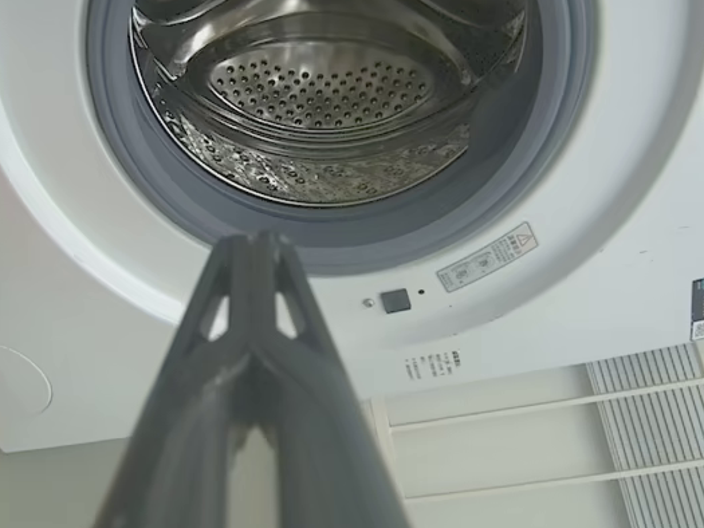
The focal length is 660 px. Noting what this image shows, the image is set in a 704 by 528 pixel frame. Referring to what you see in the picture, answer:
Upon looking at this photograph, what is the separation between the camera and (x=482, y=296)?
576 millimetres

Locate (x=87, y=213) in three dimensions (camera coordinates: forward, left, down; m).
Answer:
(0.510, 0.215, -0.040)

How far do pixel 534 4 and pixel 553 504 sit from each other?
1750 mm

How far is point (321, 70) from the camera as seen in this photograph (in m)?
0.85

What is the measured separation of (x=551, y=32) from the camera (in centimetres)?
43.7

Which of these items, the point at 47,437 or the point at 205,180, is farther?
the point at 47,437

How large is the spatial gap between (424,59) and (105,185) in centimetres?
48.5

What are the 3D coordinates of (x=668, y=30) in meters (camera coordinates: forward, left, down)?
(0.433, -0.197, -0.148)

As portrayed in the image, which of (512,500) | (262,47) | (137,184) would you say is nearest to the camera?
(137,184)

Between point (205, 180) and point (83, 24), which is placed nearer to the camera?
point (83, 24)

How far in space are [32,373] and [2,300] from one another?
93 mm

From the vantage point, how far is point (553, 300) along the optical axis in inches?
21.97

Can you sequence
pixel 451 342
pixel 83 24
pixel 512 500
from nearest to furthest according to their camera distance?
pixel 83 24, pixel 451 342, pixel 512 500

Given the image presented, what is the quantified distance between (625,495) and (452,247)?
1.57 metres

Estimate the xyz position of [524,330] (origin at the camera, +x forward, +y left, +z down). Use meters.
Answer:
(0.578, -0.140, 0.054)

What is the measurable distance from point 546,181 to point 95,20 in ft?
1.13

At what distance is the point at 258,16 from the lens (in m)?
0.80

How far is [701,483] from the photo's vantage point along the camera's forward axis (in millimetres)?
1776

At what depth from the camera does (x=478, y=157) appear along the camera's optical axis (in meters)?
0.52

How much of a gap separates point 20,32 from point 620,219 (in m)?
0.45

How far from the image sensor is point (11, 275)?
530 mm

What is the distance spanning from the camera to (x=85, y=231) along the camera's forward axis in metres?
0.52

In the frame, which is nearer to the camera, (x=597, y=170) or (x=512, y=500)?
(x=597, y=170)
